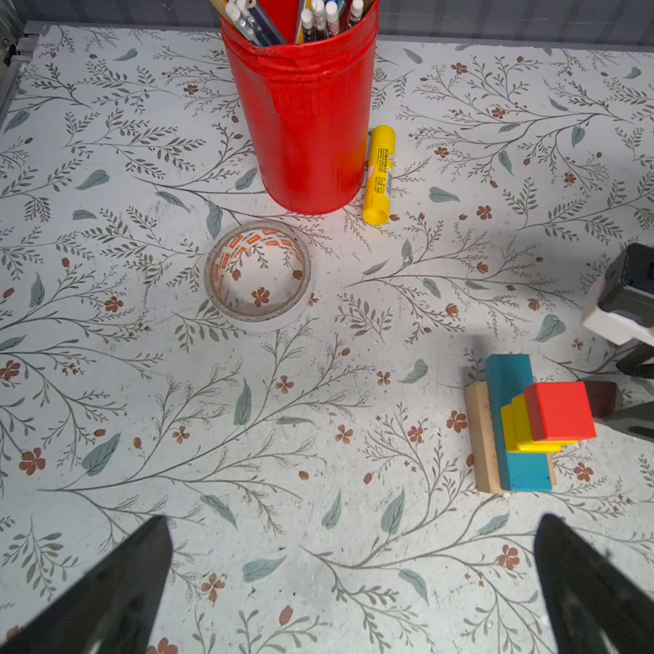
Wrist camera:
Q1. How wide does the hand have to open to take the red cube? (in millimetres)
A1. 34 mm

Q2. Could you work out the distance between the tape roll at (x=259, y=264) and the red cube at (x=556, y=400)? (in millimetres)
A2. 261 mm

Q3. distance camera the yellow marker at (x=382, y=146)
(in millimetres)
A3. 364 mm

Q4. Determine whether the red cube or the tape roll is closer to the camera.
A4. The red cube

